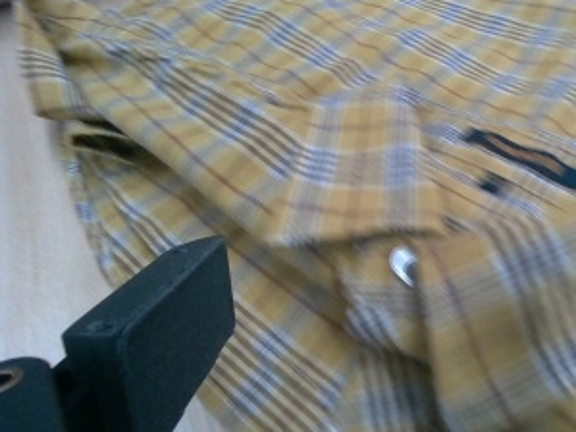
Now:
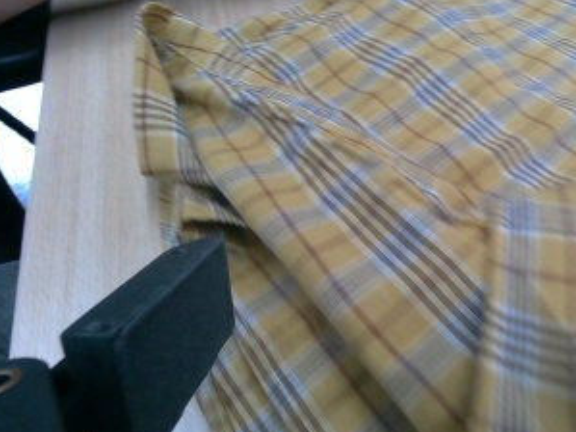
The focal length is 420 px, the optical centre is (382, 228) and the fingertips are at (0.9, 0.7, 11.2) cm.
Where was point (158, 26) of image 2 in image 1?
[39, 4]
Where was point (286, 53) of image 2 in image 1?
[160, 21]
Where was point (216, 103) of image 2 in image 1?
[96, 56]
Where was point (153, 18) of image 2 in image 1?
out of view
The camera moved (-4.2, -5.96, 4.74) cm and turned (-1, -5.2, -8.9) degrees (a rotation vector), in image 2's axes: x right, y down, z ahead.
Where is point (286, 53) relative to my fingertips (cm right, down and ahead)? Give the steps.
Match in image 1: (160, 21)
Lens distortion: small
Corrected for the turn = (160, 21) rotated by (1, 5.2, 8.9) degrees = (238, -8)
Shift in y = -8 − 53 = -61 px
Pixels from centre = -8 − 228 = -236 px
Depth = (focal length × move down − pixels from centre × move ahead) ÷ shift = (420 × (-5.96) − (-236) × 4.74) ÷ (-61) = (-2503.2 − (-1118.64)) ÷ (-61) = -1384.56 ÷ (-61) = 22.7 cm
Right of the camera = (x − centre x) × depth ÷ focal length = (286 − 382) × 22.7 ÷ 420 = -5.2 cm
Down from the camera = (y − centre y) × depth ÷ focal length = (53 − 228) × 22.7 ÷ 420 = -9.5 cm
Offset = (right, down, depth) − fingertips = (-5.2, -9.5, 22.7) − (0.9, 0.7, 11.2) = (-6.1, -10.2, 11.5) cm
Between the fingers? no
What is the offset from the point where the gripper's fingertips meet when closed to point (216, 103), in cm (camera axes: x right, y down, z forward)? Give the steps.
Match in image 1: (96, 56)
Lens distortion: small
Corrected for the turn = (96, 56) rotated by (1, 5.2, 8.9) degrees = (175, 19)
Shift in y = 19 − 103 = -84 px
Pixels from centre = 19 − 228 = -209 px
Depth = (focal length × move down − pixels from centre × move ahead) ÷ shift = (420 × (-5.96) − (-209) × 4.74) ÷ (-84) = (-2503.2 − (-990.66)) ÷ (-84) = -1512.54 ÷ (-84) = 18.0 cm
Right of the camera = (x − centre x) × depth ÷ focal length = (216 − 382) × 18.0 ÷ 420 = -7.1 cm
Down from the camera = (y − centre y) × depth ÷ focal length = (103 − 228) × 18.0 ÷ 420 = -5.4 cm
Offset = (right, down, depth) − fingertips = (-7.1, -5.4, 18.0) − (0.9, 0.7, 11.2) = (-8.0, -6.1, 6.8) cm
Between the fingers? no
